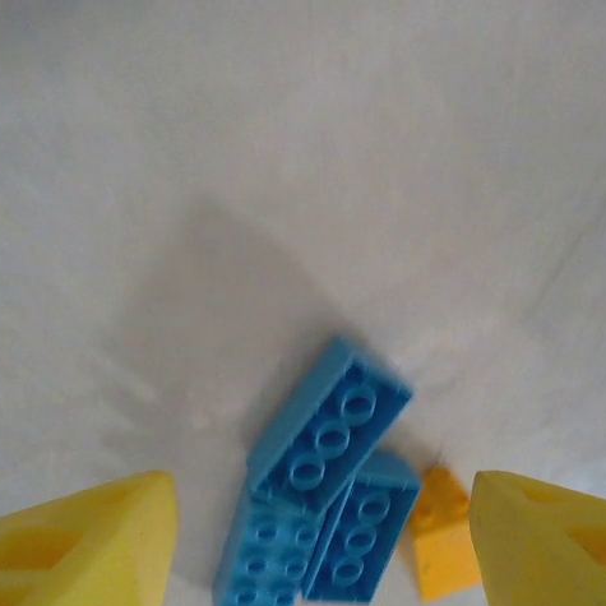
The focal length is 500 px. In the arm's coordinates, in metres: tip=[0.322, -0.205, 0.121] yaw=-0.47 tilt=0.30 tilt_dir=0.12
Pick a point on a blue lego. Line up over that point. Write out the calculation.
Blue lego: at (346, 402)
Where the gripper would land: (254, 327)
Error right in the image ≈ 0.030 m
Error up in the image ≈ -0.026 m
Image right, in the arm's axes = (cos(yaw), sin(yaw)) = (cos(-0.47), sin(-0.47)) = (0.892, -0.453)
Image up, in the arm's axes = (-sin(yaw), cos(yaw)) = (0.453, 0.892)
Move = error right × image right + error up × image up = 0.030 × (0.892, -0.453) + (-0.026) × (0.453, 0.892) = (0.015, -0.037) m
Goal = tip + move = (0.322, -0.205) + (0.015, -0.037) = (0.337, -0.242) m
Distance to move = √(0.015² + (-0.037)²) = 0.040 m
Already lined up (within 0.02 m)? 0.040 ≥ 0.02, so no
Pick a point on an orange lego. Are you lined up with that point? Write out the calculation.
Orange lego: at (439, 522)
Where the gripper would land: (254, 327)
Error right in the image ≈ 0.068 m
Error up in the image ≈ -0.082 m
Image right, in the arm's axes = (cos(yaw), sin(yaw)) = (cos(-0.47), sin(-0.47)) = (0.892, -0.453)
Image up, in the arm's axes = (-sin(yaw), cos(yaw)) = (0.453, 0.892)
Move = error right × image right + error up × image up = 0.068 × (0.892, -0.453) + (-0.082) × (0.453, 0.892) = (0.024, -0.104) m
Goal = tip + move = (0.322, -0.205) + (0.024, -0.104) = (0.346, -0.309) m
Distance to move = √(0.024² + (-0.104)²) = 0.107 m
Lined up (within 0.02 m)? 0.107 ≥ 0.02, so no
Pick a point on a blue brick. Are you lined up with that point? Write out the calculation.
Blue brick: at (269, 545)
Where the gripper would land: (254, 327)
Error right in the image ≈ 0.000 m
Error up in the image ≈ -0.085 m
Image right, in the arm's axes = (cos(yaw), sin(yaw)) = (cos(-0.47), sin(-0.47)) = (0.892, -0.453)
Image up, in the arm's axes = (-sin(yaw), cos(yaw)) = (0.453, 0.892)
Move = error right × image right + error up × image up = 0.000 × (0.892, -0.453) + (-0.085) × (0.453, 0.892) = (-0.039, -0.076) m
Goal = tip + move = (0.322, -0.205) + (-0.039, -0.076) = (0.283, -0.281) m
Distance to move = √((-0.039)² + (-0.076)²) = 0.085 m
Lined up (within 0.02 m)? 0.085 ≥ 0.02, so no
